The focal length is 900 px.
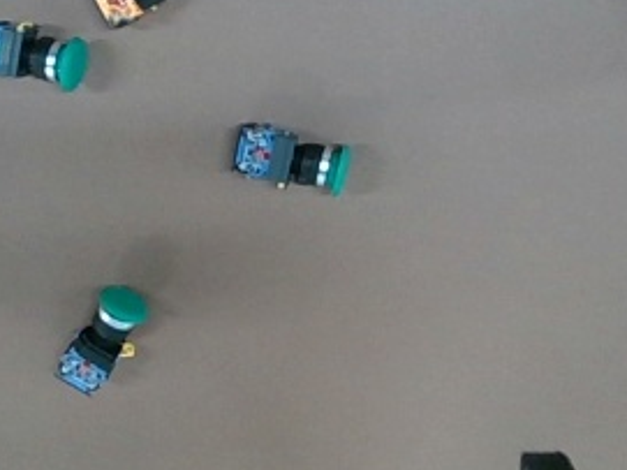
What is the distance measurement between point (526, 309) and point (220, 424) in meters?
0.248

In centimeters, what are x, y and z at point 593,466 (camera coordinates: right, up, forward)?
(21.4, -17.6, 70.2)

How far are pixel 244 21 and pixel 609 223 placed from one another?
299 millimetres

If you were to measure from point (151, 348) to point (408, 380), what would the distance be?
19.5 cm

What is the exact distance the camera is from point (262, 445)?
27.89 inches

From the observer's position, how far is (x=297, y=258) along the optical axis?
0.664 meters

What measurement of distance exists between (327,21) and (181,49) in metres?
0.105

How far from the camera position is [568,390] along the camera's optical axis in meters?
0.685

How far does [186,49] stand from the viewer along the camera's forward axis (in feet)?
2.045

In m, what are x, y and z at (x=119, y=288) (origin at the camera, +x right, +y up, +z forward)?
(-0.143, -0.038, 0.667)

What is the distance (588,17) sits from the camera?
60.6 cm

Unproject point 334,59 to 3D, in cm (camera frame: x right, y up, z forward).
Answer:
(1.5, 12.4, 62.1)

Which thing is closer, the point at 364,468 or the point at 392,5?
the point at 392,5

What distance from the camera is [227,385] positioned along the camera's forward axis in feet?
2.280

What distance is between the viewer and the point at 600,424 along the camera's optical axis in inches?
27.23

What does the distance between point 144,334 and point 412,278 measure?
20.6 centimetres

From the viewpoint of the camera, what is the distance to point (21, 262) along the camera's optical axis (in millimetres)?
674

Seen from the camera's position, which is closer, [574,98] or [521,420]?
[574,98]

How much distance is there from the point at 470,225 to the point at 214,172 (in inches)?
7.47

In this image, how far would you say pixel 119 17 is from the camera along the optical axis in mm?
595
